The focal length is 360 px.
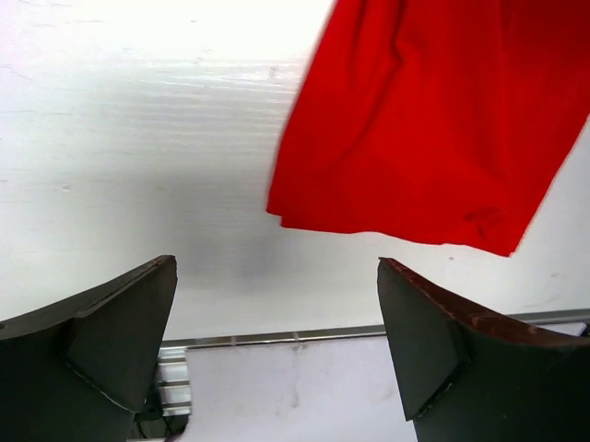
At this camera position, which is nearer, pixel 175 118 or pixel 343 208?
pixel 175 118

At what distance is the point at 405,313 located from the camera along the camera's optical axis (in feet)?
0.374

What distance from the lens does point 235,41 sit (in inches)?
7.72

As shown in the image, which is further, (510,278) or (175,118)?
(510,278)

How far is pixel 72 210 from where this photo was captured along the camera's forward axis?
0.228m

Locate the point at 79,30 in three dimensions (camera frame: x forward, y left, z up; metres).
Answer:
(0.183, 0.107, 0.099)

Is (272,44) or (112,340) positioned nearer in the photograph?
(112,340)

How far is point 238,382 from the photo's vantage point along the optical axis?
320 millimetres

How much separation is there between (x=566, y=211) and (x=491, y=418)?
0.946 feet

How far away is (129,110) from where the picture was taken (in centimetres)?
20.5

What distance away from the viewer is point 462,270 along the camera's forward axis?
11.82 inches

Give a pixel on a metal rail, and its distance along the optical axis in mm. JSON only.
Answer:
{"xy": [277, 336], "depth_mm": 305}

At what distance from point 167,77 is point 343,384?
0.985 ft

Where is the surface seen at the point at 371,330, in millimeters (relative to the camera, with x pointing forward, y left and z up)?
(319, -74, -93)

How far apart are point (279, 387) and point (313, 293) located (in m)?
0.108

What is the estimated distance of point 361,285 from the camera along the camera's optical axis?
293mm

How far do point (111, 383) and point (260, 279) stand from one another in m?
0.180

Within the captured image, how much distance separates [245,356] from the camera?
30.6 centimetres
